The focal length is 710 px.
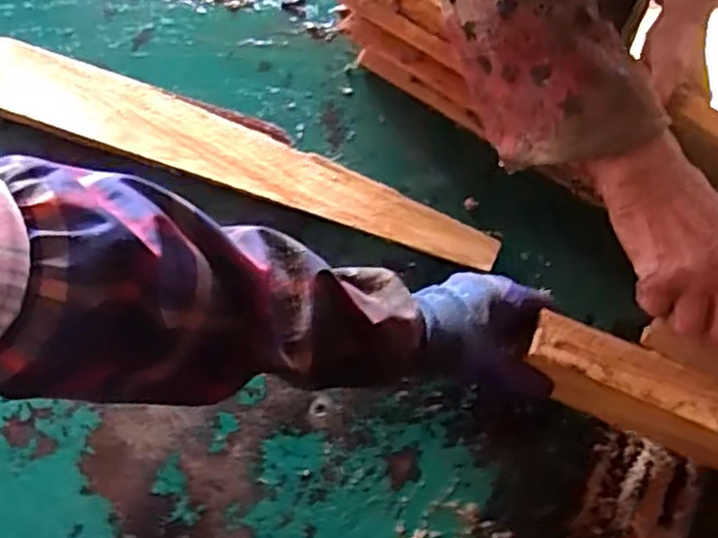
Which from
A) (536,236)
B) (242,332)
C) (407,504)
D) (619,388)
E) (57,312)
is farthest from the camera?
(536,236)

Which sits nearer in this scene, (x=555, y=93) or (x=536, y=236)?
(x=555, y=93)

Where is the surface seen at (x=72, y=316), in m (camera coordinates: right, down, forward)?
(-0.122, 0.020, 0.304)

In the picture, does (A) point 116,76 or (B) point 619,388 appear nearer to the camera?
(B) point 619,388

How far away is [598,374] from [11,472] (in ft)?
1.440

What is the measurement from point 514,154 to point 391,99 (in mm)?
193

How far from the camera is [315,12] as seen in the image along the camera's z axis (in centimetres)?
74.0

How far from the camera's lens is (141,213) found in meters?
0.350

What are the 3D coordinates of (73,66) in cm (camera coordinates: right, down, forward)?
(-27.0, -19.2, 68.5)

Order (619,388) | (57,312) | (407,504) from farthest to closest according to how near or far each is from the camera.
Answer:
(407,504)
(619,388)
(57,312)

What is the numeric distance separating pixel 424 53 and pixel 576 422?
1.131 ft

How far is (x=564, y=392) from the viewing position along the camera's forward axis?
1.693 feet

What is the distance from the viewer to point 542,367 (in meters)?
0.497

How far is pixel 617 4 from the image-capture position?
83.6 centimetres

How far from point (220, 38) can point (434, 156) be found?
0.250 m

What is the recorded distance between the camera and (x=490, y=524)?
53.2cm

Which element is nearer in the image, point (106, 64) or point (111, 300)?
point (111, 300)

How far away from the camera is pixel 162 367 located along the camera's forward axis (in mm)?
381

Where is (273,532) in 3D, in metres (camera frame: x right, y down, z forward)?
(-0.064, 0.197, 0.526)

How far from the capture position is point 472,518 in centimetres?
53.4

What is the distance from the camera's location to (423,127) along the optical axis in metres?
0.673

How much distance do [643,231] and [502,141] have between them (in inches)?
4.93

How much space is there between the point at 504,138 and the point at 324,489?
0.982ft
